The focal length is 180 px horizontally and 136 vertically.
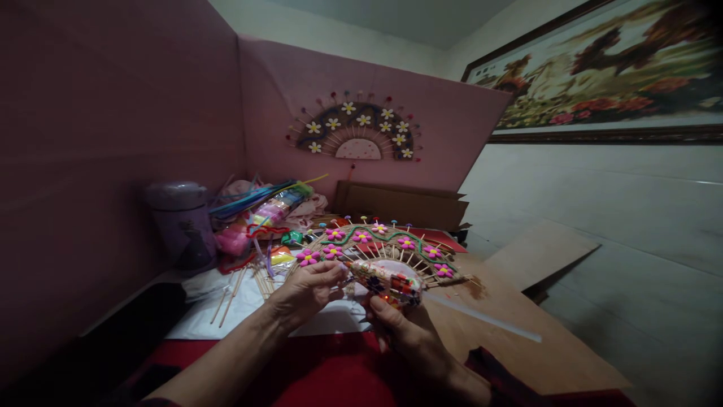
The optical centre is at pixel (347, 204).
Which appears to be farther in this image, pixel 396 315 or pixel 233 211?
pixel 233 211

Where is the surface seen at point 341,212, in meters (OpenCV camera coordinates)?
(-0.022, 0.037, 0.648)

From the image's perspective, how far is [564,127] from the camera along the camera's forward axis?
41.46 inches

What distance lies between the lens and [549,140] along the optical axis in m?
1.139

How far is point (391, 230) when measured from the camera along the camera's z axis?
46.7cm

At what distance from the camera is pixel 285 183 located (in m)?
0.551

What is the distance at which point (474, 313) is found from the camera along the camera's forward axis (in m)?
0.170

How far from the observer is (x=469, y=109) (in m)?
0.544

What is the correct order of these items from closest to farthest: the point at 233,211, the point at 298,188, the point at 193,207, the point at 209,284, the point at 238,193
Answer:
the point at 193,207 < the point at 209,284 < the point at 233,211 < the point at 238,193 < the point at 298,188

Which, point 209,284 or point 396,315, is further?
point 209,284

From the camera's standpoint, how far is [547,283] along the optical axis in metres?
1.073

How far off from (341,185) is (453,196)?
42.6 cm

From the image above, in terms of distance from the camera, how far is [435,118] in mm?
543

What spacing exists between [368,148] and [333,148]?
11.2cm

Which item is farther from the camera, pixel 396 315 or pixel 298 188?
pixel 298 188

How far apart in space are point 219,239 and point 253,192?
0.169m

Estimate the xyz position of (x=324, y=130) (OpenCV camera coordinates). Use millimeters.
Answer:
(-66, -290, 521)

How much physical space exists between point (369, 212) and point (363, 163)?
222 mm

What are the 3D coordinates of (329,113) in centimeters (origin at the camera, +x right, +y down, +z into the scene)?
(-5.1, -34.3, 50.0)

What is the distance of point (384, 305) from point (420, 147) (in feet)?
1.946

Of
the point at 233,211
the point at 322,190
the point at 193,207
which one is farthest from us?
the point at 322,190

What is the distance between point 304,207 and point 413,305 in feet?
1.384

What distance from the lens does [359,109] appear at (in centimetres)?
50.0
